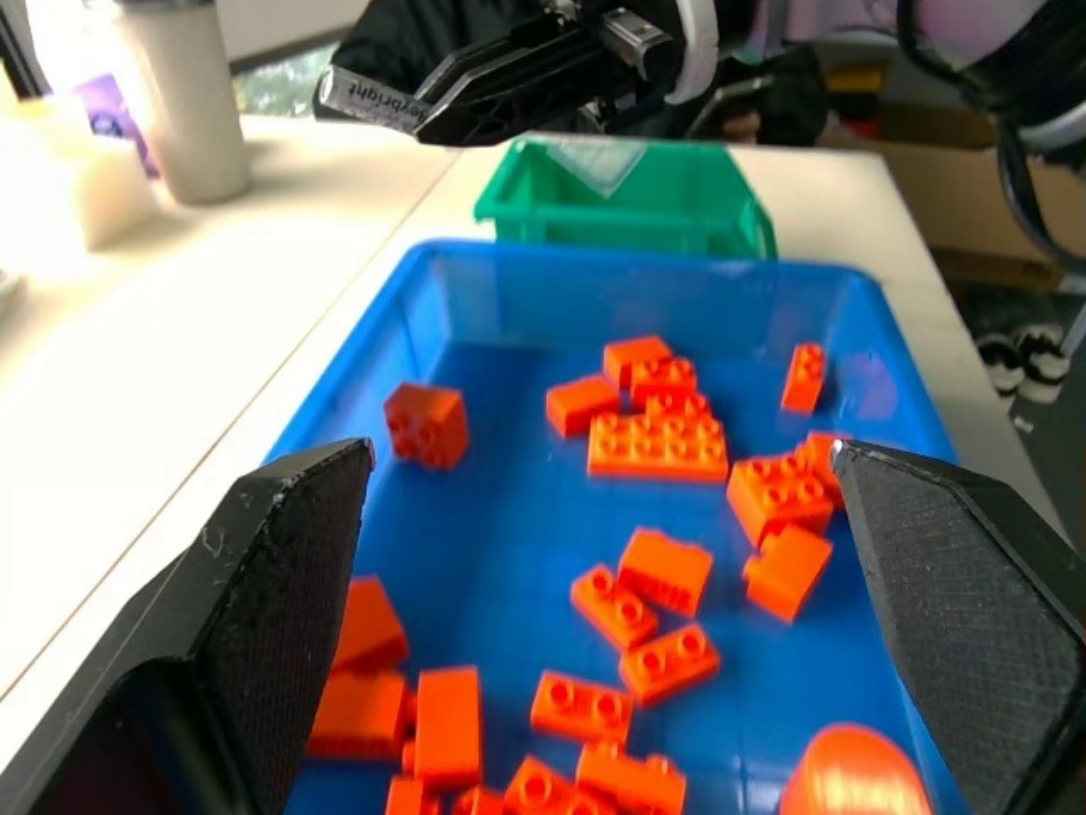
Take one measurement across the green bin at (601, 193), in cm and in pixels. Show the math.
Real size ≈ 16.6 cm
Edge pixels: (487, 187), (758, 203)
Size in the image = √((758 - 487)² + (203 - 187)²) = 271 px
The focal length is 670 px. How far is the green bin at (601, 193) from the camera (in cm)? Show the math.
Distance from the camera = focal length × real size / size in the image = 670 × 16.6 / 271 = 41.0 cm
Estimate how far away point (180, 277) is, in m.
0.455
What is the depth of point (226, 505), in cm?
6.9
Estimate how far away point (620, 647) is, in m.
0.227
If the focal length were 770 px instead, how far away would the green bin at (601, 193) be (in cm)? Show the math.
Distance from the camera = focal length × real size / size in the image = 770 × 16.6 / 271 = 47.2 cm
